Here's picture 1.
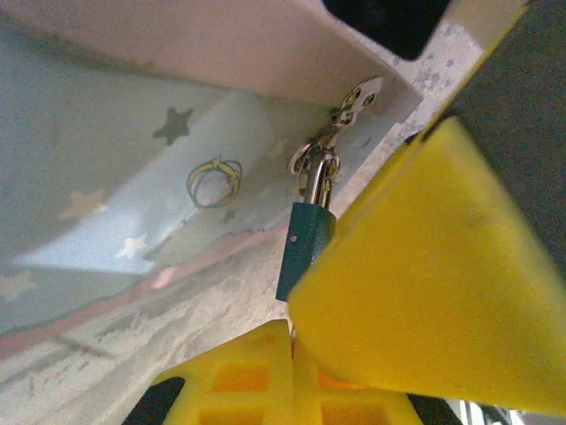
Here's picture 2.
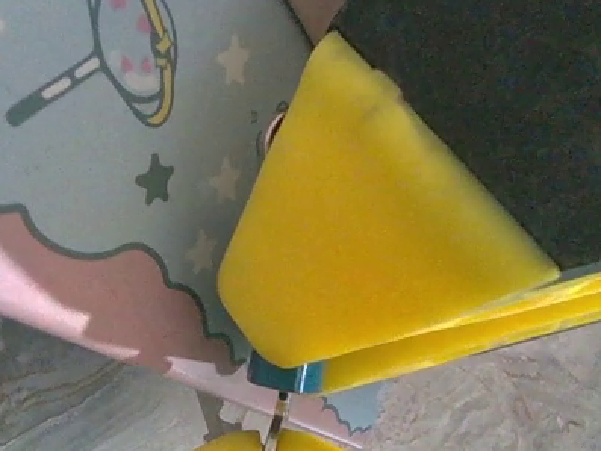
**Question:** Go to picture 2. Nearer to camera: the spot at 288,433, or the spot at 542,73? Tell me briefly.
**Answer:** Going with the spot at 542,73.

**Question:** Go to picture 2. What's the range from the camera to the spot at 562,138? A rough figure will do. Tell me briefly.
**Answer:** I'd say 0.05 m.

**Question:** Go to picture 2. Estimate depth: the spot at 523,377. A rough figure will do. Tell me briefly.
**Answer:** Approximately 0.36 m.

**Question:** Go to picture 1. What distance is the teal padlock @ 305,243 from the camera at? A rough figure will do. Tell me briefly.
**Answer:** Looks like 0.09 m.

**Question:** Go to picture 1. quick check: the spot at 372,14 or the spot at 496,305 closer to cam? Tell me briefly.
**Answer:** It's the spot at 496,305.

